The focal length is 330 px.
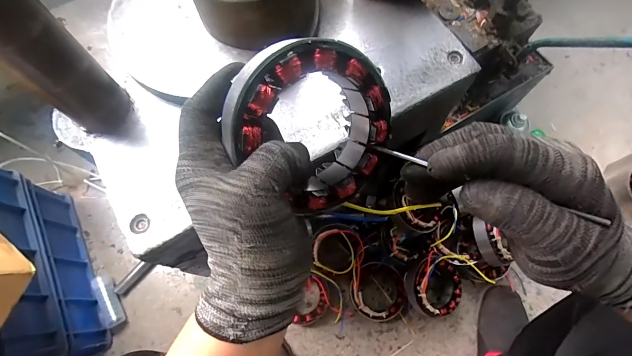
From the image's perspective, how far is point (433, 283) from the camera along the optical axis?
2.374ft

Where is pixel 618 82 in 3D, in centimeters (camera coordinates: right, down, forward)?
(84.2, -26.4, 91.9)

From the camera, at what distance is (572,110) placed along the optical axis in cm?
91.0

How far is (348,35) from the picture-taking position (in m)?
0.425

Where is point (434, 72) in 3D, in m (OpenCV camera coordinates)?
(0.147, -0.131, 0.410)

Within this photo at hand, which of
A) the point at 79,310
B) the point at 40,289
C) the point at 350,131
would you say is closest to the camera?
the point at 350,131

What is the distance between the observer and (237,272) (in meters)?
0.186

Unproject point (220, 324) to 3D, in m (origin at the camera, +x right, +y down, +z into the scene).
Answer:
(-0.056, 0.085, 0.191)

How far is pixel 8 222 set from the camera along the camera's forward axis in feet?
2.006

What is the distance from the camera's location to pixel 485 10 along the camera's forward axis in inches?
21.36

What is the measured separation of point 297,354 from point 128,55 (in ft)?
2.068

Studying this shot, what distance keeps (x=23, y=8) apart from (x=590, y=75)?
120.7 cm

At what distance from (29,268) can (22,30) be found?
349 millimetres

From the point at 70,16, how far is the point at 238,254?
47.0 centimetres

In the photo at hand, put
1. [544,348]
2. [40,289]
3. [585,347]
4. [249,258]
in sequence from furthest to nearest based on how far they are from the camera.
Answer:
[40,289] > [544,348] > [585,347] > [249,258]

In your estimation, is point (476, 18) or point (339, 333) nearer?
point (476, 18)

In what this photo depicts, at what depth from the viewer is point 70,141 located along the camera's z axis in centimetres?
38.6

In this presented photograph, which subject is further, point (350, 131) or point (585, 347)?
point (585, 347)

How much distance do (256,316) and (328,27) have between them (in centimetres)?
37.2

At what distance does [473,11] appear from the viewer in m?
0.540

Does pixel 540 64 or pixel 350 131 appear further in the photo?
pixel 540 64

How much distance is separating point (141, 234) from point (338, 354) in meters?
0.525

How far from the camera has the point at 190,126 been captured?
0.211m
